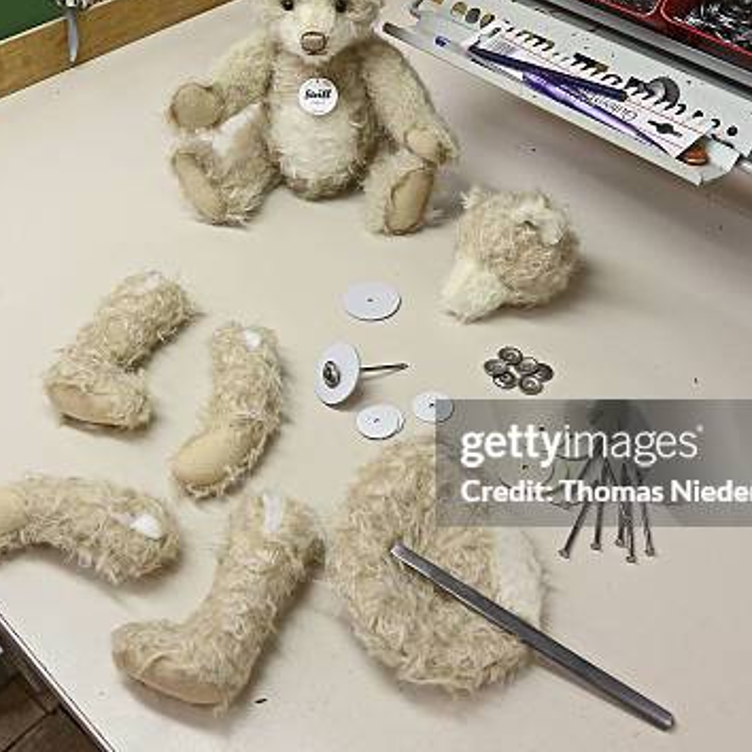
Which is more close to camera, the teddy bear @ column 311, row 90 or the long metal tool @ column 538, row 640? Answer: That's the long metal tool.
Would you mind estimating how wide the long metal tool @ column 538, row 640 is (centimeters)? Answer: It measures about 1.2 cm.
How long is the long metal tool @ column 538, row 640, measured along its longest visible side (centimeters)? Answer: Approximately 20.6 cm.
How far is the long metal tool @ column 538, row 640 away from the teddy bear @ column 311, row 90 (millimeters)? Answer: 485 mm
